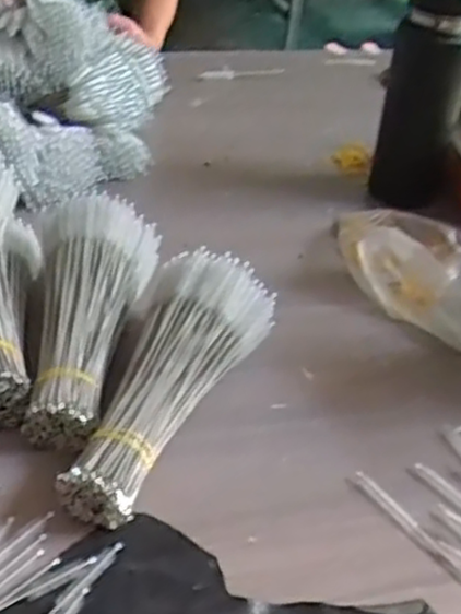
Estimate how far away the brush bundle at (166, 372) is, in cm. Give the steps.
Edges: (238, 258), (104, 528)
Actual size ~ 22.1 cm
Size in the image = sqrt((238 - 104)**2 + (528 - 258)**2) = 301 px
Focal length ~ 820 px
Depth = focal length * actual size / size in the image = 820 * 22.1 / 301 = 60.2 cm
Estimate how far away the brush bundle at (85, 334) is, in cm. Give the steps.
Edges: (104, 194), (79, 450)
Actual size ~ 20.3 cm
Size in the image = sqrt((104 - 79)**2 + (450 - 194)**2) = 257 px
Depth = focal length * actual size / size in the image = 820 * 20.3 / 257 = 64.8 cm
